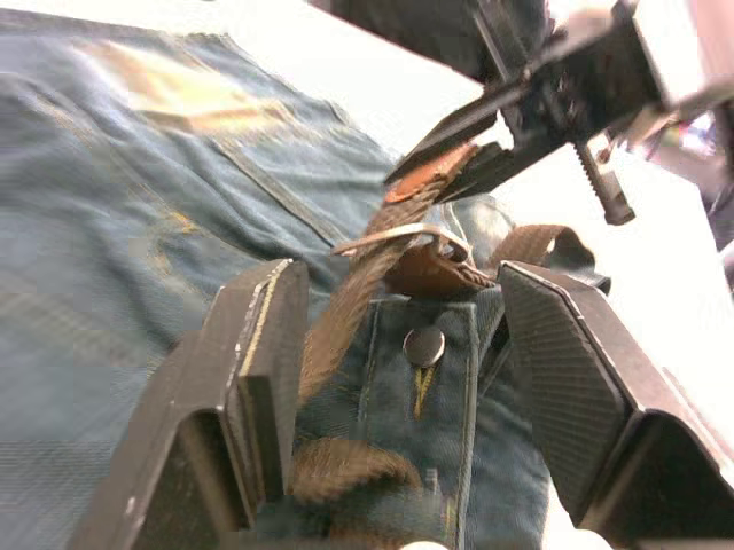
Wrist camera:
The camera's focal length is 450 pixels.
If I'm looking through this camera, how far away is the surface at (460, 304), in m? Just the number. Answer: 0.198
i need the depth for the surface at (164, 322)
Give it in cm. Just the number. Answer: 19.5
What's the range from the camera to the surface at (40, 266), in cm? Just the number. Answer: 19.9
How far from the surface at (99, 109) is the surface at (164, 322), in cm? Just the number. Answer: 18.4
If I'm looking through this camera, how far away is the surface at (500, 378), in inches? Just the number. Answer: 8.5
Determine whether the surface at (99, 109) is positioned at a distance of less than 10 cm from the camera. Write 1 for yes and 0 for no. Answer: 0
